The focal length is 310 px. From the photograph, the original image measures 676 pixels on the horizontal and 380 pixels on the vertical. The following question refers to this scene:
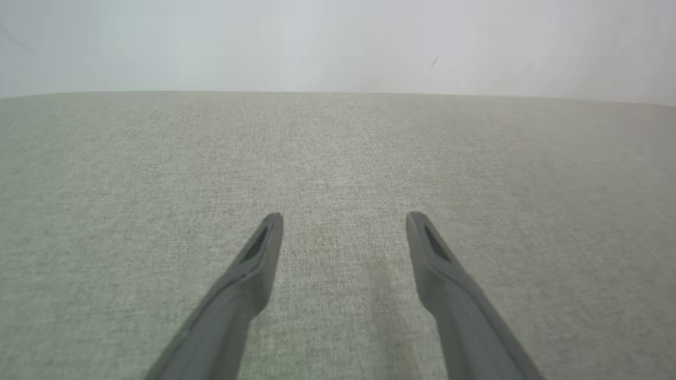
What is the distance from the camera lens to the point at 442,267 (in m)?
0.08

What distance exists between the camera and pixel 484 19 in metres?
0.48

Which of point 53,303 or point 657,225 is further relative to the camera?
point 657,225

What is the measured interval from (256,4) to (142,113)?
25.8 centimetres

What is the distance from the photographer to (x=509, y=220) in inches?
6.47

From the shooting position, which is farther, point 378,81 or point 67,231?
point 378,81

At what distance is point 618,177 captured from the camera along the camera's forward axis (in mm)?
212

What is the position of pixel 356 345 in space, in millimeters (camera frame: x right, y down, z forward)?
(7, 57, 107)

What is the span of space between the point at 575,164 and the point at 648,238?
7.5 cm

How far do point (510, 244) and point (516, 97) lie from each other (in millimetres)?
281

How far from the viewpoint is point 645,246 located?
0.16 m

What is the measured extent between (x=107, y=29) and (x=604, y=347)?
0.57 m

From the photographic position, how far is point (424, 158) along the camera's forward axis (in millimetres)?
209

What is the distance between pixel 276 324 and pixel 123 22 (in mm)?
470

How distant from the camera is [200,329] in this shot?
0.211 feet

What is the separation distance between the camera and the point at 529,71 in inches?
21.54

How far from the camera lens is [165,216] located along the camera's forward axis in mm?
149

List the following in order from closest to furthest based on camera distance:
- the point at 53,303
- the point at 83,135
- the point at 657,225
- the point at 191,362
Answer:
1. the point at 191,362
2. the point at 53,303
3. the point at 657,225
4. the point at 83,135

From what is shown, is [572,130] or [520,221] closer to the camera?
[520,221]

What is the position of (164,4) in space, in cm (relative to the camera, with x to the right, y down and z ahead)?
(-22.2, -23.9, 39.9)

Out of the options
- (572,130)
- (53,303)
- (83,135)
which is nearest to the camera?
(53,303)

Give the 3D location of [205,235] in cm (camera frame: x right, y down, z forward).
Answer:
(-6.2, 2.1, 14.1)

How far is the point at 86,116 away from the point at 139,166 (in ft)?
0.37
